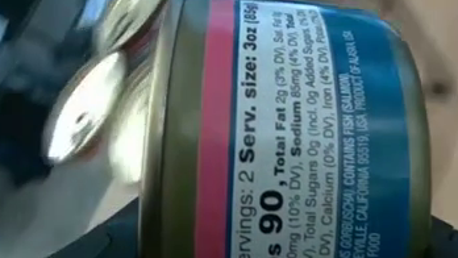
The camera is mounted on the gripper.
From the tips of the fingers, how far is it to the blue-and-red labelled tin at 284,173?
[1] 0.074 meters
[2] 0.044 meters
[2]
